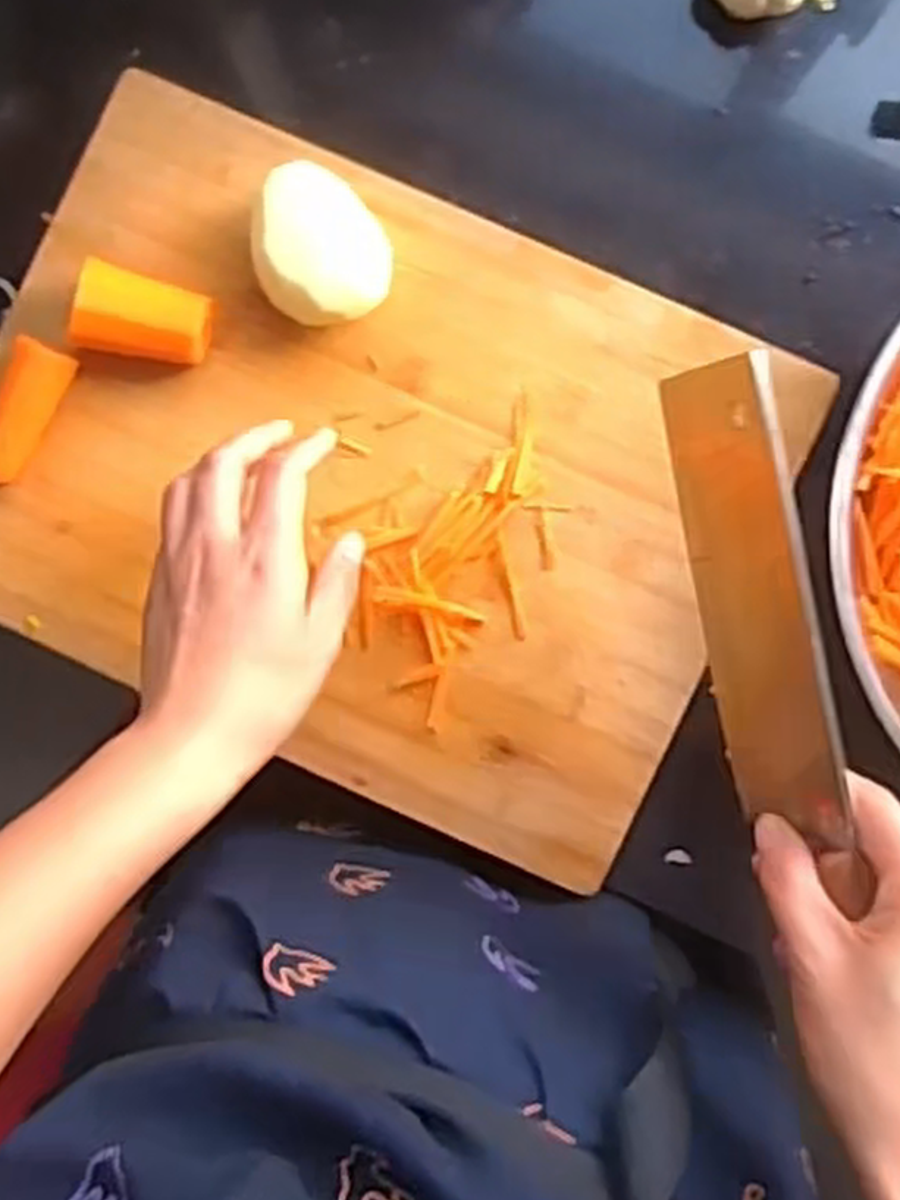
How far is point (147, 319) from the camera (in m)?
0.522
